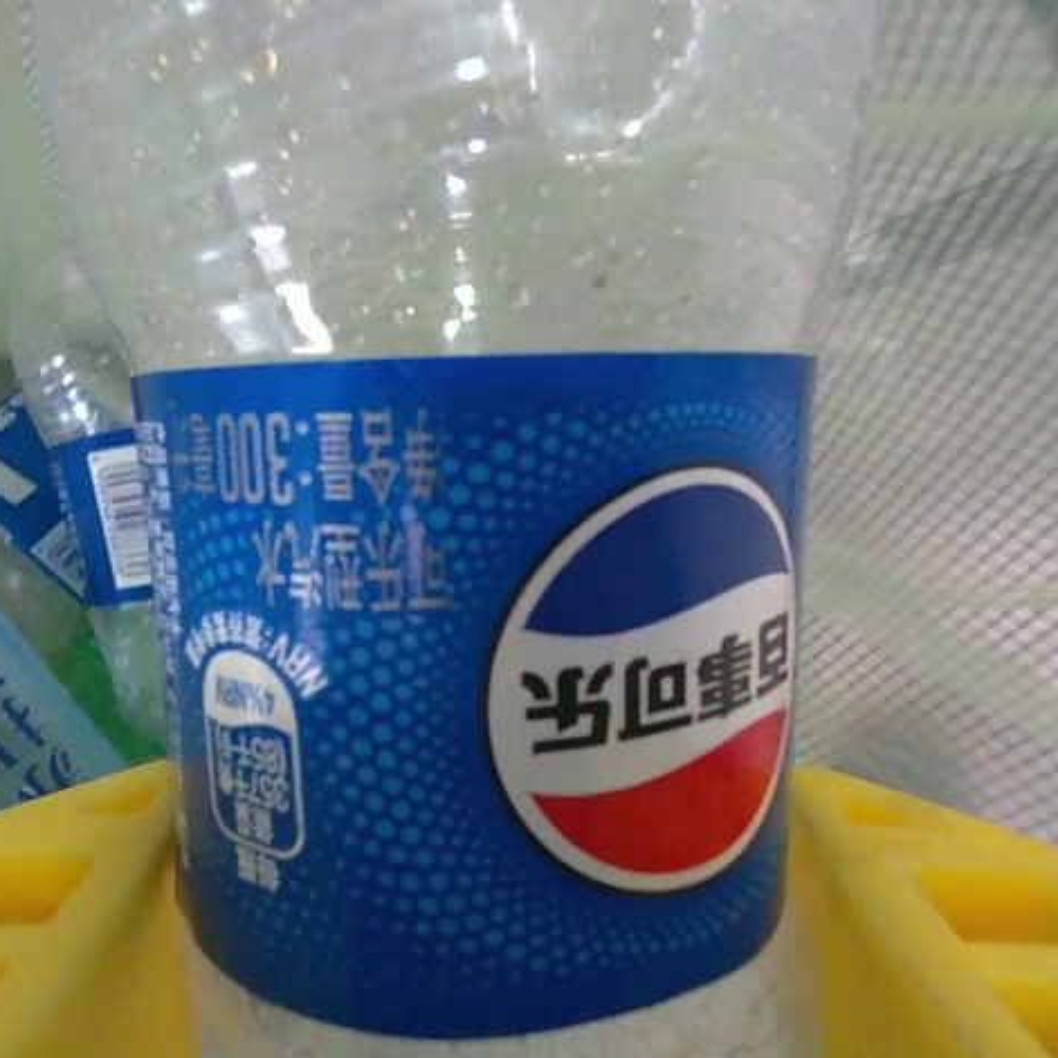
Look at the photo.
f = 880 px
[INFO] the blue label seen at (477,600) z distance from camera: 0.057 meters.
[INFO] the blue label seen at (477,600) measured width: 0.049 meters.
